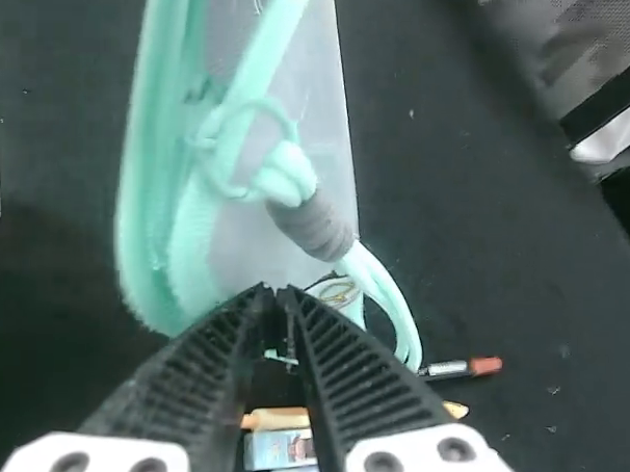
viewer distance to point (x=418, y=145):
39.4cm
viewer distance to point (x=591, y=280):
40.6cm
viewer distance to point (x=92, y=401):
21.9cm
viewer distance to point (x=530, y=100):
49.7cm
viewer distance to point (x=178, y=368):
9.9cm
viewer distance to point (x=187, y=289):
14.4cm
